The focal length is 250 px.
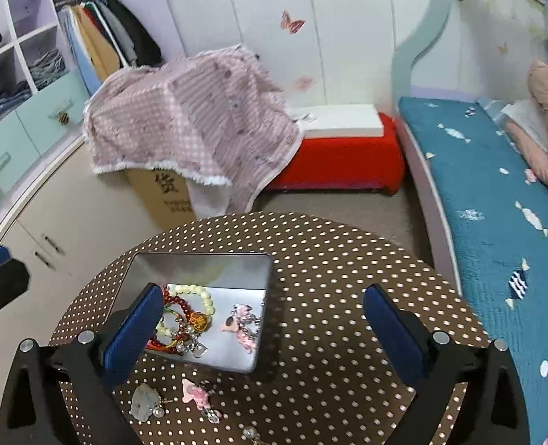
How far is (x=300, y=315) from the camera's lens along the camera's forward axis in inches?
8.63

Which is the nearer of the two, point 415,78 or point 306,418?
point 306,418

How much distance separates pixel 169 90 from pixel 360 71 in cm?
96.7

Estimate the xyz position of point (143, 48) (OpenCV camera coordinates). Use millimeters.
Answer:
(-661, -897, 905)

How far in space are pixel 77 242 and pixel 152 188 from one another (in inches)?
16.07

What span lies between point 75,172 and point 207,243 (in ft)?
2.70

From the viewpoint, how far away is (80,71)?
0.68m

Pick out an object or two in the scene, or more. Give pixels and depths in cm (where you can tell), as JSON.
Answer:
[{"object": "cardboard box", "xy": [166, 196], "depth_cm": 99.2}, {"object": "teal cover", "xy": [483, 196]}, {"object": "red bench", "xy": [339, 160], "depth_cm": 110.7}, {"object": "pearl earring", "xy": [251, 433]}, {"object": "pale grey-white charm", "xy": [144, 398], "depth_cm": 17.0}, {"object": "pink checked cloth", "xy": [191, 123], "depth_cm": 67.6}]

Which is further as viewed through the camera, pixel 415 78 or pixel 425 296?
pixel 415 78

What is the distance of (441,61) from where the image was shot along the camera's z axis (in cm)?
85.0

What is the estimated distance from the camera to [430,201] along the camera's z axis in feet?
2.33

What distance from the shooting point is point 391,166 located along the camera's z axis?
1073 millimetres

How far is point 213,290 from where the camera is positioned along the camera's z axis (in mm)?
251

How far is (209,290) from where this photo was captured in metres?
0.25

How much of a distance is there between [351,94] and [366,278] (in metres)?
1.25

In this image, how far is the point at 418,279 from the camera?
212 millimetres

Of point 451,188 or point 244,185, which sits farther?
point 244,185

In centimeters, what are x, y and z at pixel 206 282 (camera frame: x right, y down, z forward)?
(-6.9, 6.2, 24.2)
